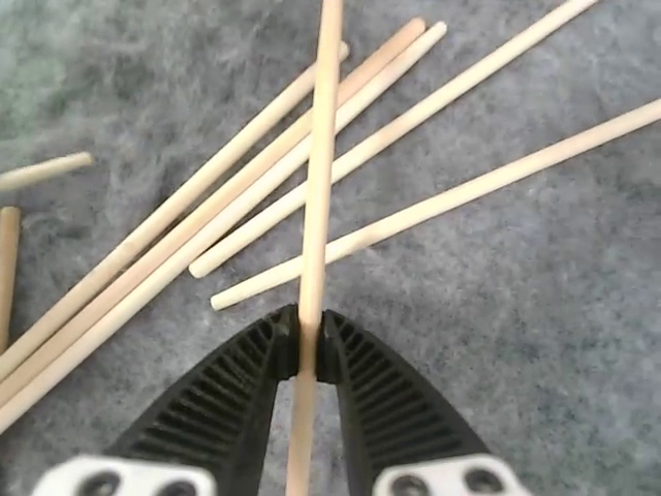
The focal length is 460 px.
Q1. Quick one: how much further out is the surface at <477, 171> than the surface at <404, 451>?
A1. Approx. 63 mm.

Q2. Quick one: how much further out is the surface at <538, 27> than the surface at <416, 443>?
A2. Approx. 65 mm.

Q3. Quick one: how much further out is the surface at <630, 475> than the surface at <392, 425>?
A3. Approx. 41 mm.

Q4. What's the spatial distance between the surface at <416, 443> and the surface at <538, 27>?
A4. Approx. 135 mm.

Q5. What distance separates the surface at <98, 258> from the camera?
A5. Approx. 148 mm.

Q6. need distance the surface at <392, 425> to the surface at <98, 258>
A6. Approx. 109 mm.

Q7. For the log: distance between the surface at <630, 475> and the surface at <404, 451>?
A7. Approx. 89 mm.

